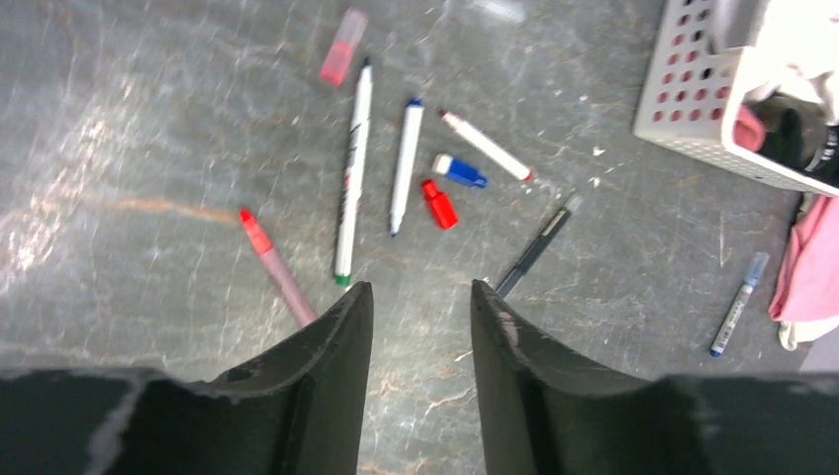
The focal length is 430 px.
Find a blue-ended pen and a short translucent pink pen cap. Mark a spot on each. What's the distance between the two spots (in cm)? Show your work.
Blue-ended pen: at (761, 257), depth ≈ 50.4 cm
Short translucent pink pen cap: at (353, 24), depth ≈ 23.8 cm
Difference in the image plane ≈ 46.3 cm
Depth difference = 50.4 − 23.8 = 26.6 cm
Straight-line distance = √(difference in the image plane² + depth difference²) = √(46.3² + 26.6²) = 53.4 cm
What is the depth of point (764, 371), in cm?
59.5
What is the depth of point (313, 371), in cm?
7.6
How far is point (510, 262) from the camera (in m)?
0.330
